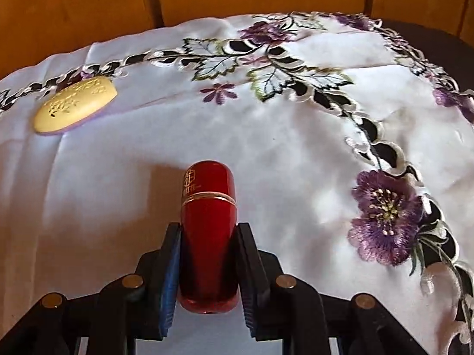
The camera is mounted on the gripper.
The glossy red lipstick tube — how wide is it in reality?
0.021 m.
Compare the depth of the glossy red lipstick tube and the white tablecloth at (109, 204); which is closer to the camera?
The glossy red lipstick tube.
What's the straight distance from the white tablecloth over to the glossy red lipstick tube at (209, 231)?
0.070 m.
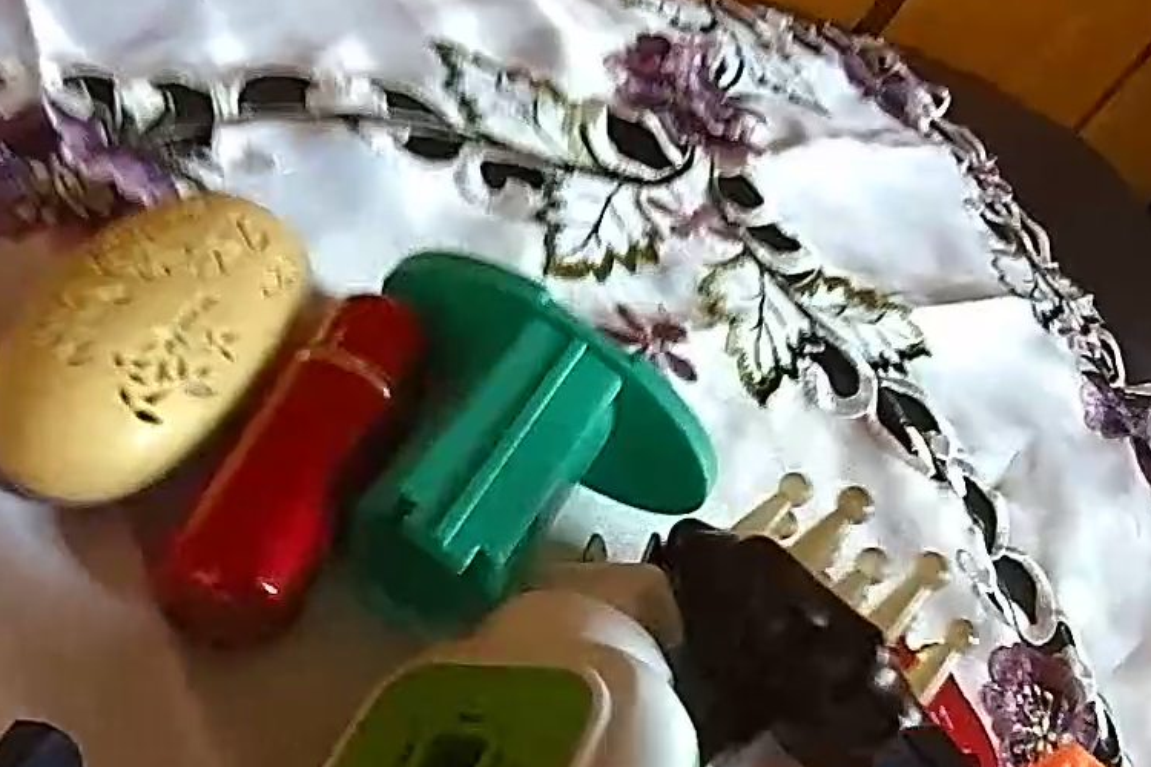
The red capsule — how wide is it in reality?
0.023 m.
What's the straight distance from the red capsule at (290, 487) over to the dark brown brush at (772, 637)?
0.081 m.
